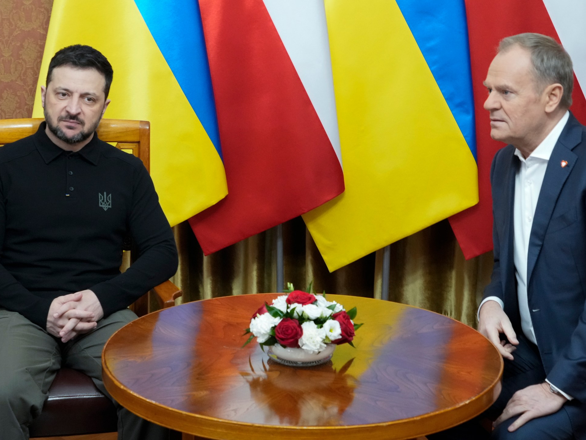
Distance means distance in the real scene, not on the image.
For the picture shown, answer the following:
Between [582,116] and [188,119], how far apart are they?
152cm

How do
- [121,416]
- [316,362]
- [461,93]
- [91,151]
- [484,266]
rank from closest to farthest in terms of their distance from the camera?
[316,362] < [121,416] < [91,151] < [461,93] < [484,266]

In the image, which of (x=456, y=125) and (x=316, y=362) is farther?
(x=456, y=125)

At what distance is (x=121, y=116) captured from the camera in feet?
8.28

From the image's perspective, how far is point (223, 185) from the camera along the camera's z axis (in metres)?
2.63

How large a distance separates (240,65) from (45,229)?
1.04m

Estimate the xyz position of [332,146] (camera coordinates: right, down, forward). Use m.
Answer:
(0.15, -0.29, 2.56)

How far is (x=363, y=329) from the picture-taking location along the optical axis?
5.24 feet

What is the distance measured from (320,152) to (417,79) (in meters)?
0.46

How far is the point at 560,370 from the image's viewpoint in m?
1.47

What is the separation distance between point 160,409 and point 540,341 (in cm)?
98

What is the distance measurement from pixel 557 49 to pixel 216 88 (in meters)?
1.34

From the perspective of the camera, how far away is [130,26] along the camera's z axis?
2.50 m

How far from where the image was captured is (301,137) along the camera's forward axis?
8.42 feet

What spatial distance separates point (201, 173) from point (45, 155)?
0.73 m

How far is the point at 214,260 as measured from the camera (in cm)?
320

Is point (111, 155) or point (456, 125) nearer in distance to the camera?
point (111, 155)

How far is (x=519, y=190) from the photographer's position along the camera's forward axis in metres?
1.78

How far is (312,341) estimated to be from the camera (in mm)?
1278

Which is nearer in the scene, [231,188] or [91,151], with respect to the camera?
[91,151]

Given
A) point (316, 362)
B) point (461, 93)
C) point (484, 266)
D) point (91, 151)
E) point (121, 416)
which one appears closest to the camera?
point (316, 362)

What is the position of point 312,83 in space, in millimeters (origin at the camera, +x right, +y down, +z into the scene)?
(77, -528, 2544)

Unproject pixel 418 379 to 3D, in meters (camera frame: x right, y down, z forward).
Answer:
(0.25, 0.31, 1.29)
